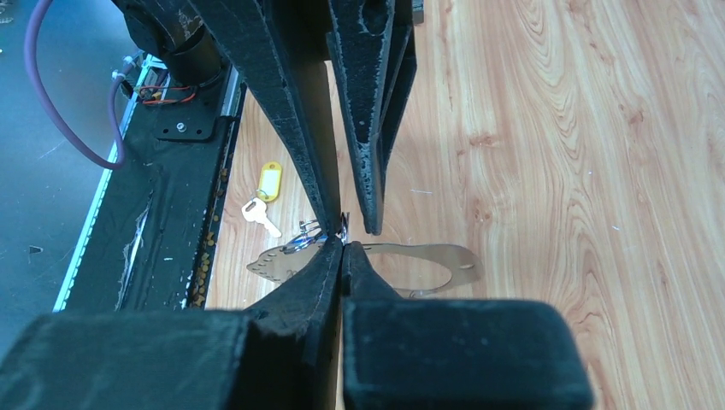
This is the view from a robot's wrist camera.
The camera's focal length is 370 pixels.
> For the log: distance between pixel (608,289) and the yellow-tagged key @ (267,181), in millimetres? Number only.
360
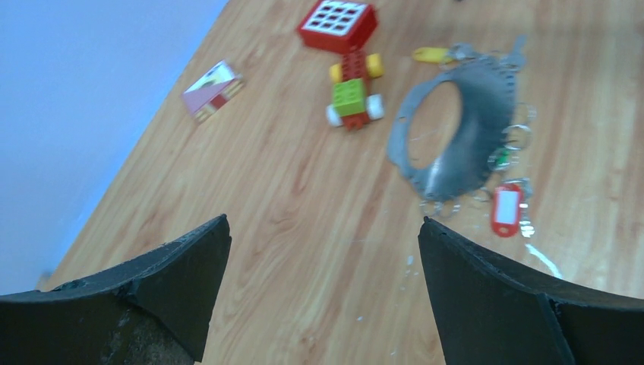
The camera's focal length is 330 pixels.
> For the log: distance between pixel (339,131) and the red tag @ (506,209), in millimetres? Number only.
199
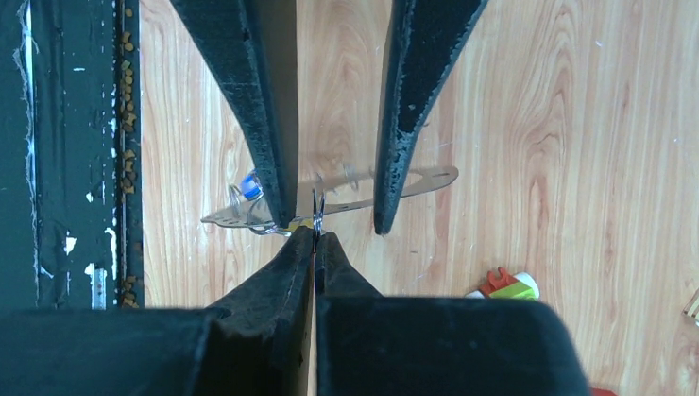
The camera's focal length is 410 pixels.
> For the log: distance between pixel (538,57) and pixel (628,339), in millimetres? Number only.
301
